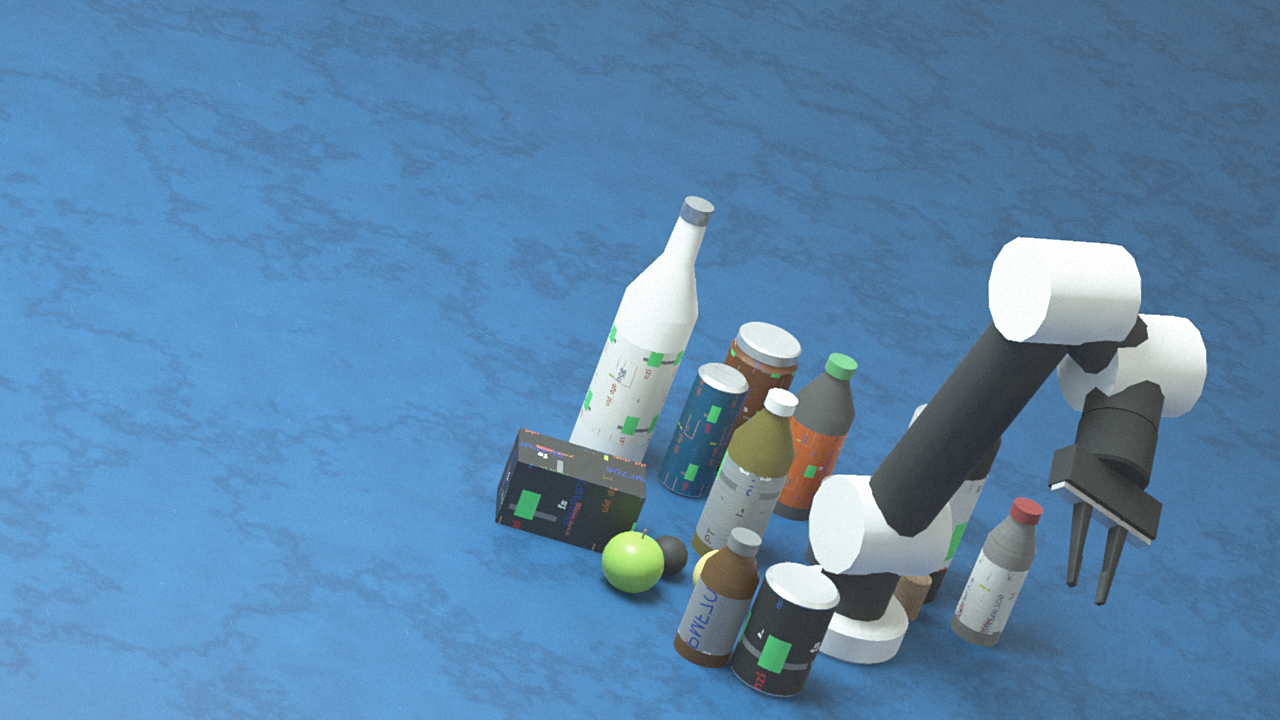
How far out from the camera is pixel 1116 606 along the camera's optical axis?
15.220 feet

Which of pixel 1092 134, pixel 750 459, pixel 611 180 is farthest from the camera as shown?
pixel 1092 134

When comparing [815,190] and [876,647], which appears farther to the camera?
[815,190]

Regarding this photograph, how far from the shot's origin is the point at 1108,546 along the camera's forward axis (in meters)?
4.11

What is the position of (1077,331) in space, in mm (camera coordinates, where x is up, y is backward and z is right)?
(26, -4088, 399)

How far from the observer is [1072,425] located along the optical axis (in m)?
4.97

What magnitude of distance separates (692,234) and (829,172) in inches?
37.55

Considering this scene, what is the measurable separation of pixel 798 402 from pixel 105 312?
701mm

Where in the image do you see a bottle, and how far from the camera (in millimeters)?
(998, 576), 4434 millimeters

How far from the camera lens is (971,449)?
422.0cm

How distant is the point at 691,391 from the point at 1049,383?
26.88 inches

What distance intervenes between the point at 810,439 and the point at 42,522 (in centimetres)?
84.0

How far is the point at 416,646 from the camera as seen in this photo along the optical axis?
13.521ft

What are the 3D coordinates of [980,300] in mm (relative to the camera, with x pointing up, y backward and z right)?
(69, -5179, 393)

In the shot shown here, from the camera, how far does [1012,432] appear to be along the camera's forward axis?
491.0cm

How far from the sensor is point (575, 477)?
4341 millimetres

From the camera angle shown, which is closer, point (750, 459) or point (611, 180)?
point (750, 459)

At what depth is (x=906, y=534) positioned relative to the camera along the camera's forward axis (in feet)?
14.14

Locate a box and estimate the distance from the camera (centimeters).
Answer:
[569,491], 434.8 centimeters
